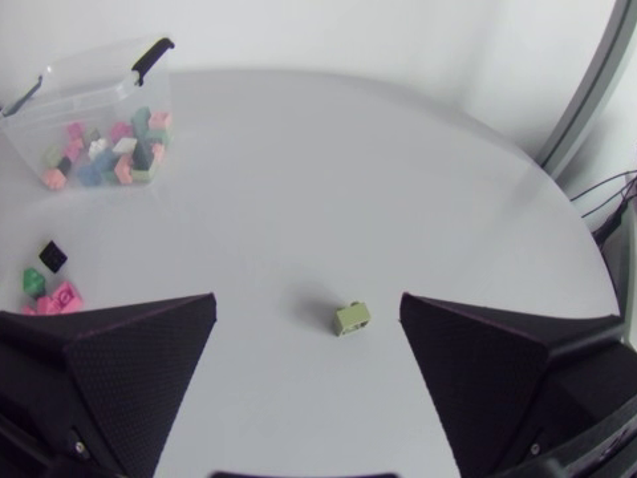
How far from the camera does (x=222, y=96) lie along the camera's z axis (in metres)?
0.535

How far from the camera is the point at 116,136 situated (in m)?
0.297

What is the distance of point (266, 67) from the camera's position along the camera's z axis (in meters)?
0.616

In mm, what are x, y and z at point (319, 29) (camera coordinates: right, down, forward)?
(4, -448, 537)

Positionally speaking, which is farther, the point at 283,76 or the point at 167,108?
the point at 283,76

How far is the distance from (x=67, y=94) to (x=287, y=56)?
18.92 inches

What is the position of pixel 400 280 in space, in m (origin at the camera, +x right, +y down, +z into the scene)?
(0.097, 0.050, 0.347)

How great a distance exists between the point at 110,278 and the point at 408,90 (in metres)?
0.677

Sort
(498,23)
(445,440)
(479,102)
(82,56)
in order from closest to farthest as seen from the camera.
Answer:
1. (445,440)
2. (82,56)
3. (498,23)
4. (479,102)

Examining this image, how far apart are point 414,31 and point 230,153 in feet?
1.580

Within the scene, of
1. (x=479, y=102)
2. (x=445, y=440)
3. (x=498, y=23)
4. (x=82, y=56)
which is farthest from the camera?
(x=479, y=102)

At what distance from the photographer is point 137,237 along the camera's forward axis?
345 mm

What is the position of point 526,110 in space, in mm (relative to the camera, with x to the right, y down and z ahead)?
(593, -353, 650)

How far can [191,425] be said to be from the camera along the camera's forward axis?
236 mm

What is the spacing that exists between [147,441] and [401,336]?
11.51 inches

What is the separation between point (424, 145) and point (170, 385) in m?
0.527

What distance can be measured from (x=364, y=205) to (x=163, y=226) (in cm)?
27.0

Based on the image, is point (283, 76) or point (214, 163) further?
point (283, 76)

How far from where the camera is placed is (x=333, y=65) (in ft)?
2.007

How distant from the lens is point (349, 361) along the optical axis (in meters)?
0.291

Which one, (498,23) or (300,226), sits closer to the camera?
(300,226)

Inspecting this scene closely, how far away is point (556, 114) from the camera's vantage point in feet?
2.088

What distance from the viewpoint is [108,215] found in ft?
1.172
